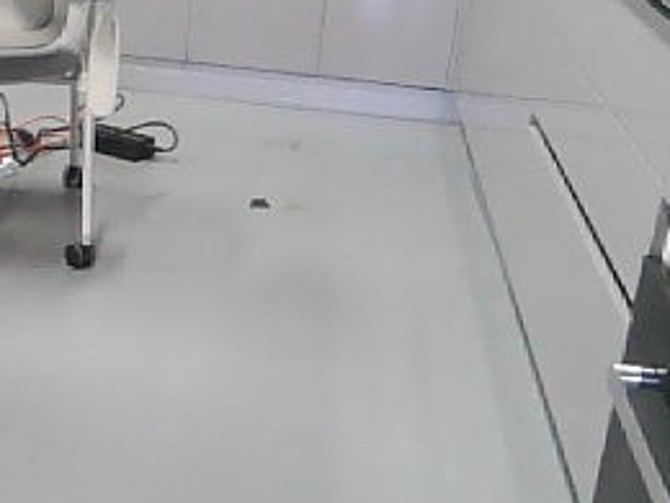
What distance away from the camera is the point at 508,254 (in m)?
2.650

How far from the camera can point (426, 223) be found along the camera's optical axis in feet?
10.176

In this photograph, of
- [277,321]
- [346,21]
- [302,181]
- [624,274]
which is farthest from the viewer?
[346,21]

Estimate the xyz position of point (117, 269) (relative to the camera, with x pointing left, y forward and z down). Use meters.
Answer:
(0.448, 2.634, 0.039)

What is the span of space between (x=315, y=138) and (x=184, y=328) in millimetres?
1393

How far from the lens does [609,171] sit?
176.2cm

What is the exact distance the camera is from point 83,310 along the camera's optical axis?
2436 mm

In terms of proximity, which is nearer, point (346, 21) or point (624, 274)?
point (624, 274)

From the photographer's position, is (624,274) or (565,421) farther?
(565,421)

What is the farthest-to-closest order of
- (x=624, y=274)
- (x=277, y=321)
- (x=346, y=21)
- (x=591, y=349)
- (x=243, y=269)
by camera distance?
(x=346, y=21)
(x=243, y=269)
(x=277, y=321)
(x=591, y=349)
(x=624, y=274)

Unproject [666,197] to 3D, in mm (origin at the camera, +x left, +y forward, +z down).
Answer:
(-382, 1466, -62)

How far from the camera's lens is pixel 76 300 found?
8.114 feet

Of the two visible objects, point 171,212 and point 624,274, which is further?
point 171,212

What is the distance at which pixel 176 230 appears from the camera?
288.3 cm

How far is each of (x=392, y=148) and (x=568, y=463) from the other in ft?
6.001

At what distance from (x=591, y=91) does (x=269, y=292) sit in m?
0.927

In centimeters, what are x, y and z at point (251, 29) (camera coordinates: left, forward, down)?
(25.2, 389.1, -66.4)

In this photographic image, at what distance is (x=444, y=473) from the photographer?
6.523 ft

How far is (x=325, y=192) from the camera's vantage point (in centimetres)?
324.7

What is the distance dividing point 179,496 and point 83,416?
0.282 meters

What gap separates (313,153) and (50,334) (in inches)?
54.25

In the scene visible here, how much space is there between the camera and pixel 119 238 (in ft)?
9.171

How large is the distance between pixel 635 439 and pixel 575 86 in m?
0.779
